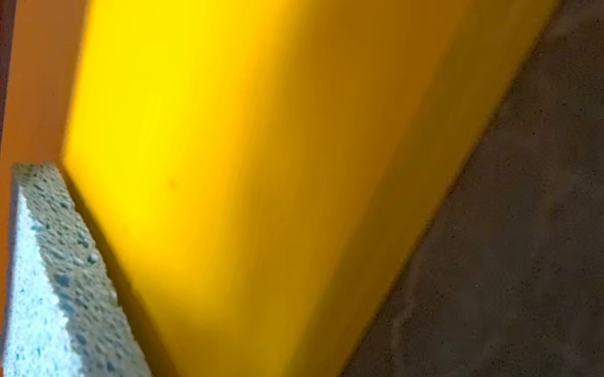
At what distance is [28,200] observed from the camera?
0.429ft

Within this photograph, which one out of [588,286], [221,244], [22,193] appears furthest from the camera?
[22,193]

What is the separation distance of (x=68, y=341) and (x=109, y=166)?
4.5cm

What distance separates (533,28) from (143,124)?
0.240ft

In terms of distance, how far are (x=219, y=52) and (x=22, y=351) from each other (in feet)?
0.34

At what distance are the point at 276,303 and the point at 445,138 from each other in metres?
0.03

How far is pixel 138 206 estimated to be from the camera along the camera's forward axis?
115mm

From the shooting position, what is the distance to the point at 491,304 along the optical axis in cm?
7.2

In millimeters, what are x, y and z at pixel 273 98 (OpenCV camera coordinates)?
(-5, -13, 84)

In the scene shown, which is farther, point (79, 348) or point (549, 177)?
point (79, 348)

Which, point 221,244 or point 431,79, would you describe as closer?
point 431,79

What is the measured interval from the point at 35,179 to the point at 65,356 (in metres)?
0.06

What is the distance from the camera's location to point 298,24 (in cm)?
8.1

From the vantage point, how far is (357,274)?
0.07m

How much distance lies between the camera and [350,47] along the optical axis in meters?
0.07

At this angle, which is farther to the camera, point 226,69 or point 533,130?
point 226,69

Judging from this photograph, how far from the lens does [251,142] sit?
0.287 ft

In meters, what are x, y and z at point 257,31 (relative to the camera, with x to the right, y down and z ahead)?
(-0.008, -0.023, 0.087)

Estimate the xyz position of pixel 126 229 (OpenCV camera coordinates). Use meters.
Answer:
(-0.041, 0.009, 0.118)

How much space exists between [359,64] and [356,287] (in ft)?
0.09

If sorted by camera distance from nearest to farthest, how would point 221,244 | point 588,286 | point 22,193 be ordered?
point 588,286 < point 221,244 < point 22,193

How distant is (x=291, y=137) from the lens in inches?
3.18

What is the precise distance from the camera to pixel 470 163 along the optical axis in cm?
7.6
